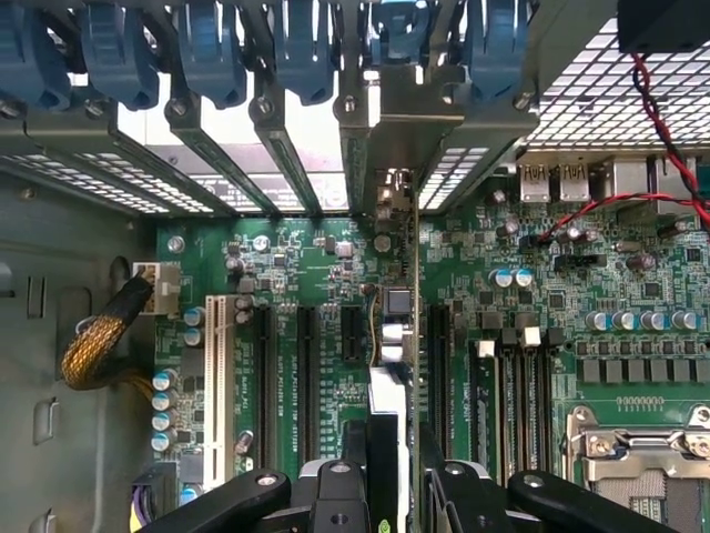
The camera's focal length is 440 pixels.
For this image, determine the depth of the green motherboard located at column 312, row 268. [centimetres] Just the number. 21.2
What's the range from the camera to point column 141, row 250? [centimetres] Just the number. 21.0
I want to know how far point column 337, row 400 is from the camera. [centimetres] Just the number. 20.8
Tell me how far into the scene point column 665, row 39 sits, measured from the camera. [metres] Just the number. 0.081
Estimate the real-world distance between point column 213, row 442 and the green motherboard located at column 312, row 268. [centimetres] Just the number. 9.1
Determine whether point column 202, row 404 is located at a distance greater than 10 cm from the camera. Yes.
